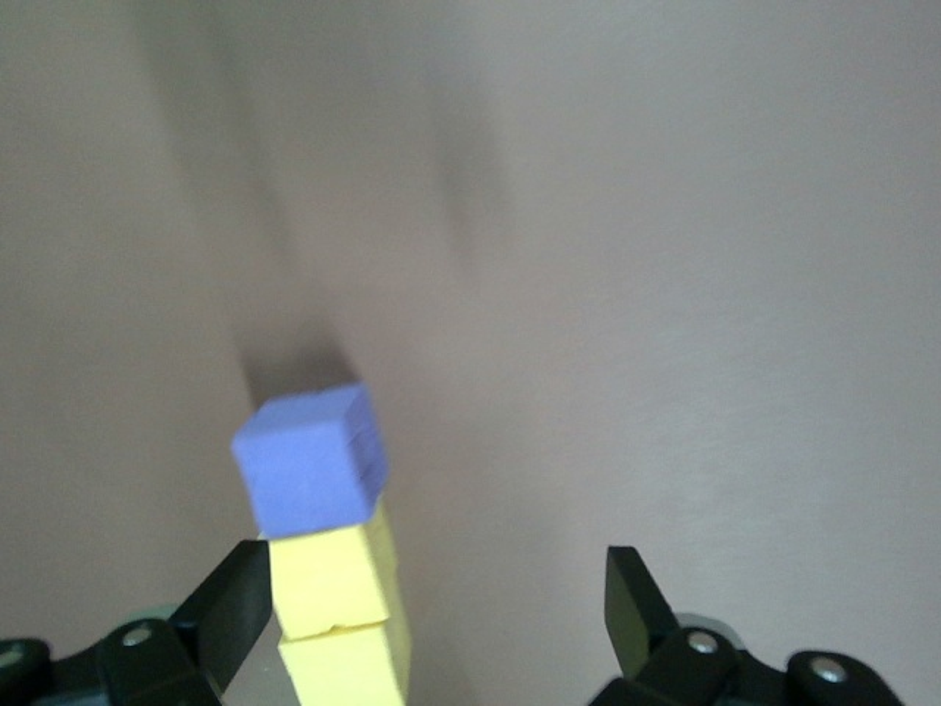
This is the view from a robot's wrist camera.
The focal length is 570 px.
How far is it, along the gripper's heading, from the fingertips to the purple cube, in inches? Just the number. 5.0
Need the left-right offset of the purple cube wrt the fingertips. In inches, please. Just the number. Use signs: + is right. -3.0
